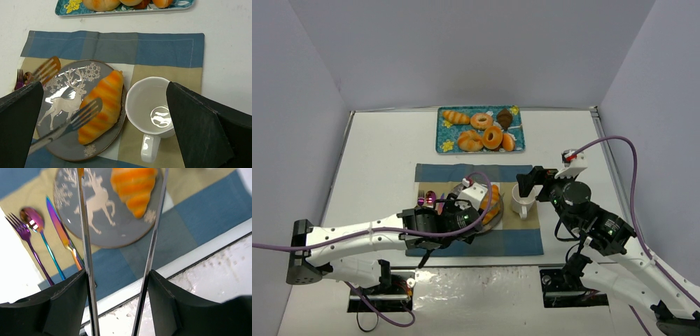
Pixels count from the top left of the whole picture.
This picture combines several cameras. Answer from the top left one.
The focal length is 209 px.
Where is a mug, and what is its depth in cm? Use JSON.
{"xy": [152, 108], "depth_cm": 35.6}
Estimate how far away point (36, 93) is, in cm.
13.6
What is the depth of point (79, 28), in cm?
55.9
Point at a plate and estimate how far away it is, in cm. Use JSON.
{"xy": [68, 147], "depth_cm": 41.2}
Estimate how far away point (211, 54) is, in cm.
40.6
